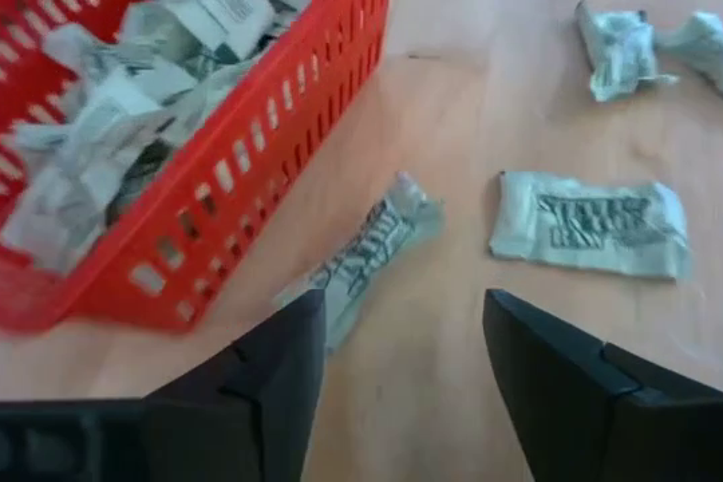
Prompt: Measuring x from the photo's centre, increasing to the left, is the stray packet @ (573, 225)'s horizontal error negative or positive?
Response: negative

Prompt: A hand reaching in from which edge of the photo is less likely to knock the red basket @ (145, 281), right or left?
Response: right

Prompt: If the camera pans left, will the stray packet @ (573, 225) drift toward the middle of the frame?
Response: no

